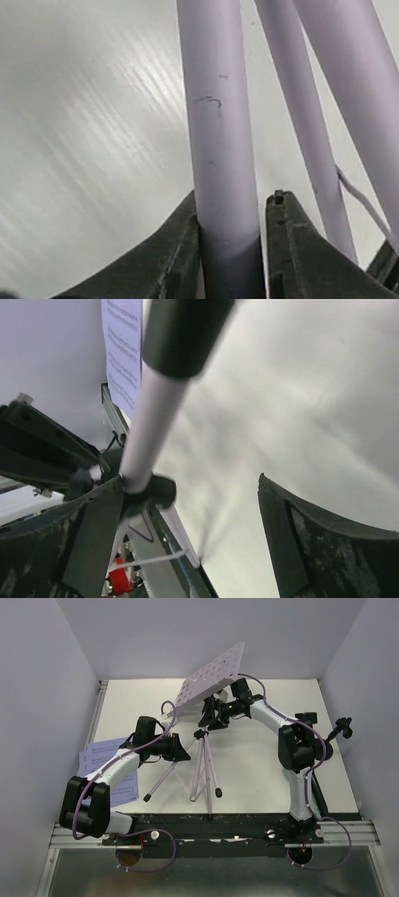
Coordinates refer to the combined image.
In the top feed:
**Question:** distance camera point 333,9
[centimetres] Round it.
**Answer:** 11cm

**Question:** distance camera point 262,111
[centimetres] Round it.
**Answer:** 30cm

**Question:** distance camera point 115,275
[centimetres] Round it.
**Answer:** 9cm

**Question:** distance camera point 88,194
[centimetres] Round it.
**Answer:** 24cm

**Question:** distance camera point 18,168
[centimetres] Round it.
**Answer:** 22cm

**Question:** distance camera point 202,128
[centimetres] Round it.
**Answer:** 11cm

